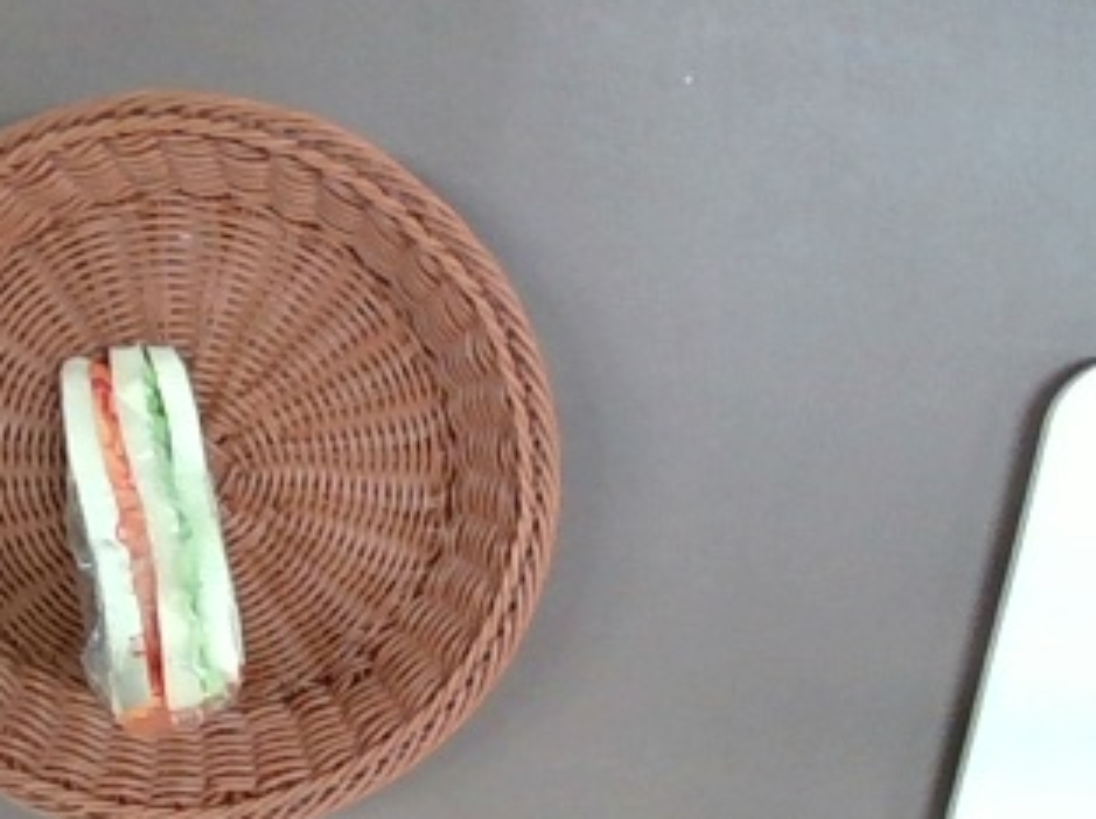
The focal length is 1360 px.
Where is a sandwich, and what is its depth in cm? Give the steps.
Pixel: (166, 656)
Edges: (133, 349), (171, 729)
Apparent size = sqrt((171 - 133)^2 + (729 - 349)^2) = 382 px
Physical size: about 14.7 cm
Distance = focal length * physical size / apparent size = 1360 * 14.7 / 382 = 52.3 cm
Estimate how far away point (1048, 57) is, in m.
0.549
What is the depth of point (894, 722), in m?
0.601
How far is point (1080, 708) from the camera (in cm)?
59.7
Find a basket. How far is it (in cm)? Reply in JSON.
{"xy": [351, 337], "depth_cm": 55.7}
